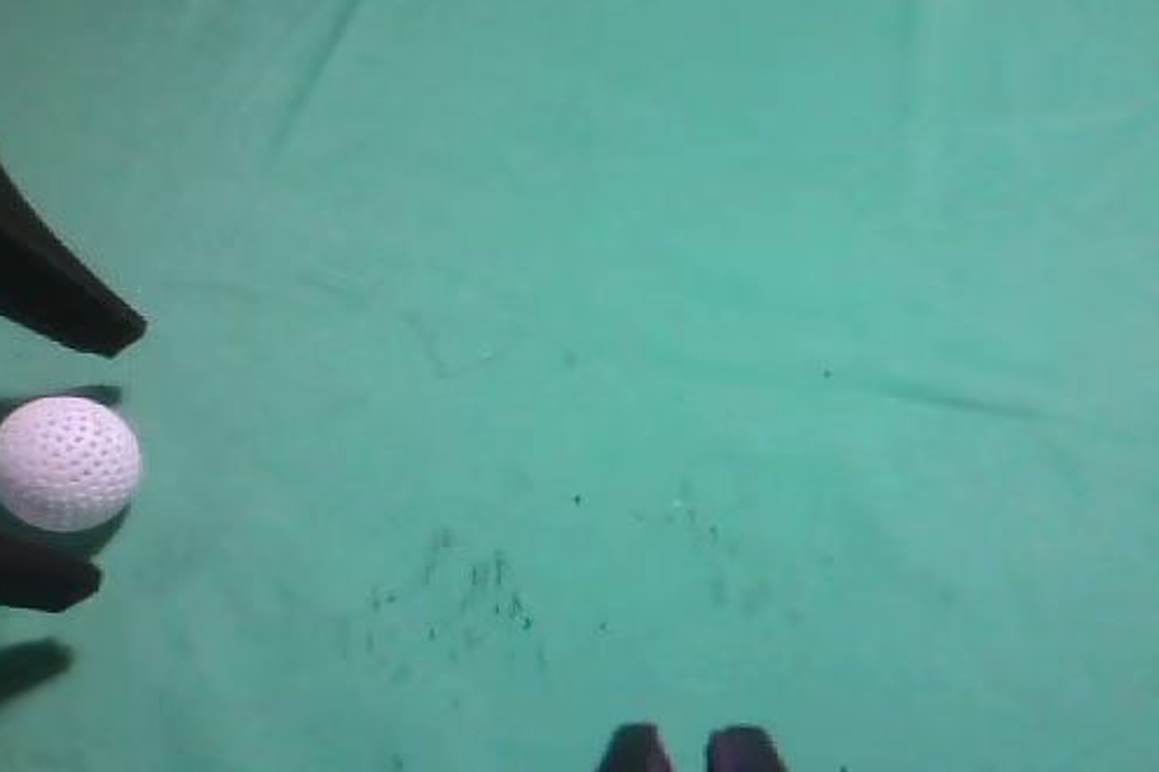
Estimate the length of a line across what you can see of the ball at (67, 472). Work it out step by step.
True span ≈ 4.0 cm
Edges: (67, 396), (67, 532)
Span in the image = 532 - 396 = 136 px
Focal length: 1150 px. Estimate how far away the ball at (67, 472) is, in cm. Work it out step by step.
Depth = focal length * true span / span in the image = 1150 * 4.0 / 136 = 33.8 cm
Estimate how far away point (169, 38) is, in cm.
48.9
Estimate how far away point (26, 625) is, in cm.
34.4
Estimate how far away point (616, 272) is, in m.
0.406
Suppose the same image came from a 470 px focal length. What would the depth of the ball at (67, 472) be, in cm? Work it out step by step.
Depth = focal length * true span / span in the image = 470 * 4.0 / 136 = 13.8 cm
